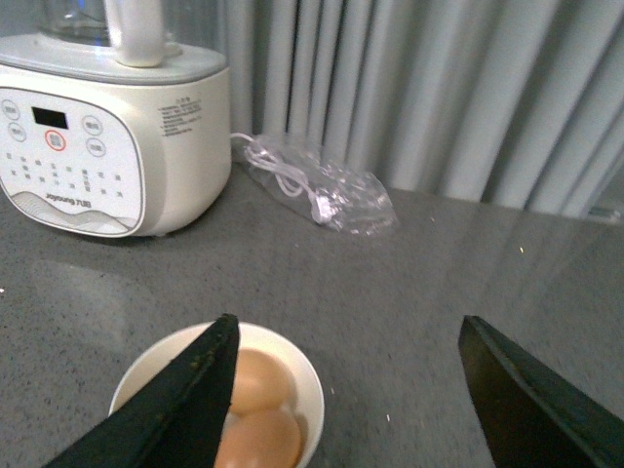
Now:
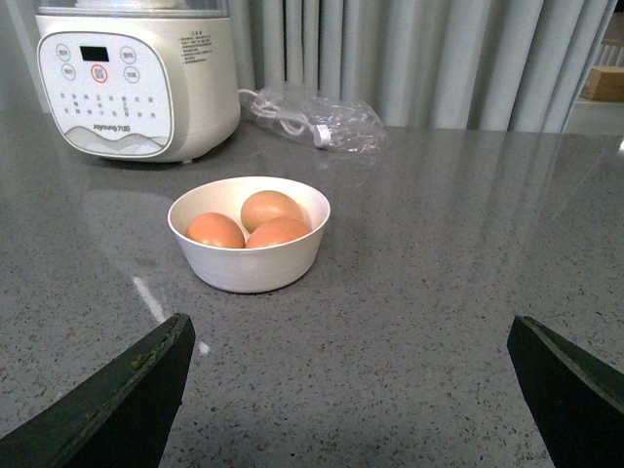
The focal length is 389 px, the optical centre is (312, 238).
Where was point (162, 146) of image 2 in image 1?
[129, 228]
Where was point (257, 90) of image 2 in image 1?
[254, 134]
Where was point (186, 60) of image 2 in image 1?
[167, 133]
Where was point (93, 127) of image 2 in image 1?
[45, 196]
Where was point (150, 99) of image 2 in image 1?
[117, 177]
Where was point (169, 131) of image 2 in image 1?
[138, 212]
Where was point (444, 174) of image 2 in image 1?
[455, 282]
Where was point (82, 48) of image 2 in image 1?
[34, 109]
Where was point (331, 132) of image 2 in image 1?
[333, 210]
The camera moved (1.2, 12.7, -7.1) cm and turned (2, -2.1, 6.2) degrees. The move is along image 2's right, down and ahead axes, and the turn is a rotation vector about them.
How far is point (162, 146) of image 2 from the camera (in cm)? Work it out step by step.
Match in image 1: (129, 228)
Lens distortion: small
With the camera's turn undone = (129, 228) rotated by (-2, 2.1, -6.2) degrees = (147, 260)
Shift in y = 260 - 146 = 114 px
Pixels from centre = 260 - 238 = 22 px
Depth = (focal length · move down - pixels from centre · move ahead) / shift = (389 · 12.7 - 22 · (-7.1)) / 114 = (4940.3 - (-156.2)) / 114 = 5096.5 / 114 = 44.7 cm
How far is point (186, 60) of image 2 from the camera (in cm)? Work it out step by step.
Match in image 1: (167, 133)
Lens distortion: small
With the camera's turn undone = (167, 133) rotated by (-2, 2.1, -6.2) degrees = (175, 164)
Shift in y = 164 - 60 = 104 px
Pixels from centre = 164 - 238 = -74 px
Depth = (focal length · move down - pixels from centre · move ahead) / shift = (389 · 12.7 - (-74) · (-7.1)) / 104 = (4940.3 - 525.4) / 104 = 4414.9 / 104 = 42.5 cm
